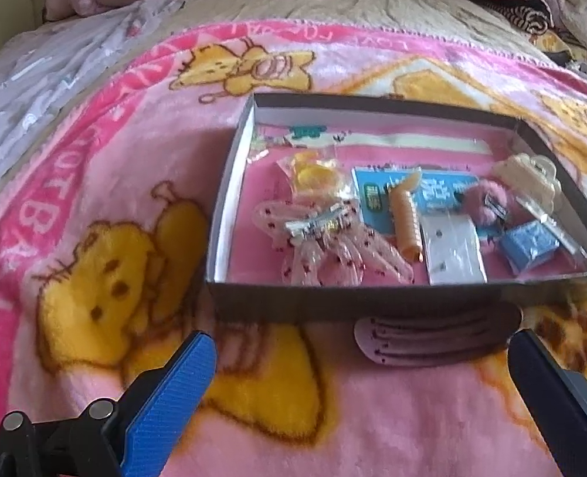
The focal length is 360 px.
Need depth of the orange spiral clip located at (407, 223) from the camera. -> Depth: 24.6 centimeters.
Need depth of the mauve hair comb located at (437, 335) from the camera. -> Depth: 19.9 centimeters.
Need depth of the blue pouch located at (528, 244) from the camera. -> Depth: 22.2 centimeters.
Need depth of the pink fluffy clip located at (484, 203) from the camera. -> Depth: 24.5 centimeters.
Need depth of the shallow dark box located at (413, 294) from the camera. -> Depth: 18.9 centimeters.
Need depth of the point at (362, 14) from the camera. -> Depth: 83.2 centimeters.
